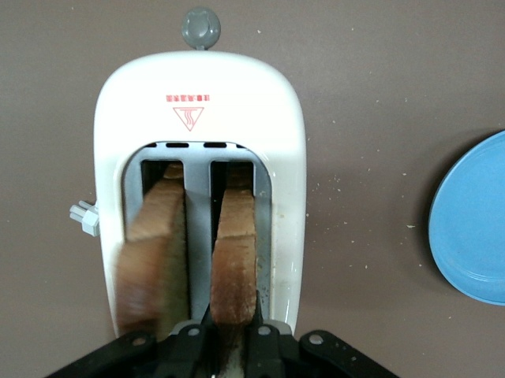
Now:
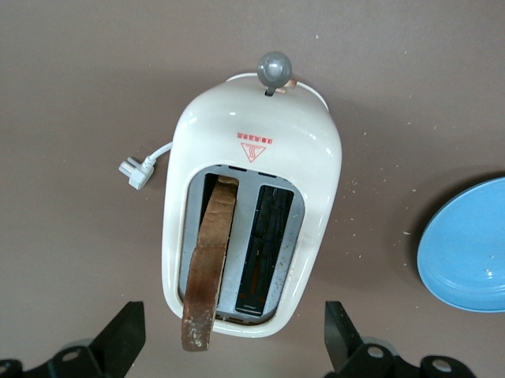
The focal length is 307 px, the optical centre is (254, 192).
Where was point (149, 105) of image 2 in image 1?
hidden
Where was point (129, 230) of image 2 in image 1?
[94, 290]
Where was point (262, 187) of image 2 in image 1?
[212, 164]
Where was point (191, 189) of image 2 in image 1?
[126, 185]
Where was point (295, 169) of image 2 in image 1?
[246, 128]
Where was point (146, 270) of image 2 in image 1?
hidden
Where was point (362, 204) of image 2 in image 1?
[352, 202]
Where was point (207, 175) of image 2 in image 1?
[142, 163]
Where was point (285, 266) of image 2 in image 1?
[265, 268]
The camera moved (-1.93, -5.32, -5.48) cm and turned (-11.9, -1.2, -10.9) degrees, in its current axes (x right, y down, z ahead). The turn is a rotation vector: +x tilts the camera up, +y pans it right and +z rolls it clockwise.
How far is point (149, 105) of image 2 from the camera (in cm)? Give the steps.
In image 1: hidden, so can't triangulate
Depth by eye ≈ 37.0 cm
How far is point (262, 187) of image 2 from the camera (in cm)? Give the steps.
In image 1: (212, 164)
Lens distortion: small
Corrected for the turn = (212, 164) rotated by (11.9, 1.2, 10.9) degrees = (229, 91)
Parallax in y = 91 - 187 = -96 px
Pixels from centre = 91 - 192 = -101 px
Depth = (focal length · move down - pixels from centre · move ahead) / parallax = (307 · (-5.32) - (-101) · (-5.48)) / (-96) = (-1633.24 - 553.48) / (-96) = -2186.72 / (-96) = 22.8 cm
